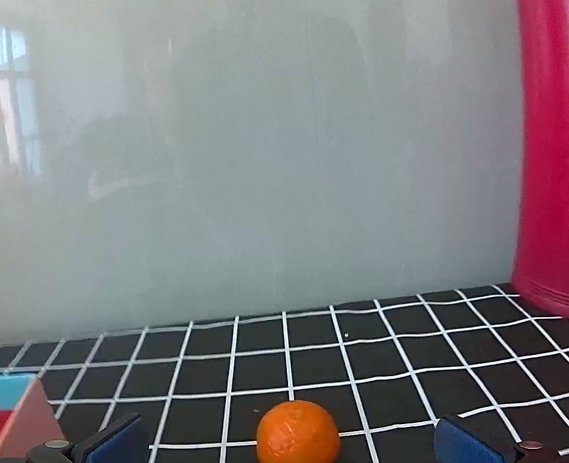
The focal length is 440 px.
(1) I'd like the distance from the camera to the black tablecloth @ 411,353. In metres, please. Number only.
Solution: 0.281
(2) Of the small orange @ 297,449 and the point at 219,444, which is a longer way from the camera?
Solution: point at 219,444
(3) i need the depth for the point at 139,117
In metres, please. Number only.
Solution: 0.349
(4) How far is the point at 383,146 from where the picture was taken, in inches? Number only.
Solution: 14.4
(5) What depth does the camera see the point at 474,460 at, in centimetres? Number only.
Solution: 9.4
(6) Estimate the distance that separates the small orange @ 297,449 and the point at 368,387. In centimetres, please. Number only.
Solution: 8.9
